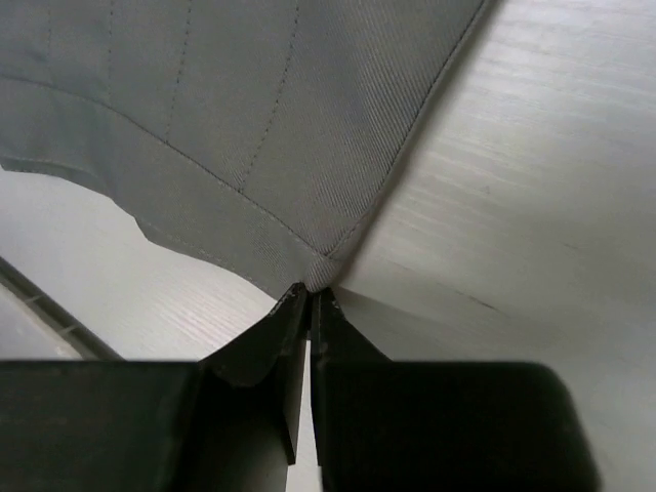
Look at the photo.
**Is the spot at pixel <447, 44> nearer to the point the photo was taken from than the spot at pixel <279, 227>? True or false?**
True.

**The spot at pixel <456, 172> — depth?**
112 mm.

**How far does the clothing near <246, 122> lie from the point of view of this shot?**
147 mm.

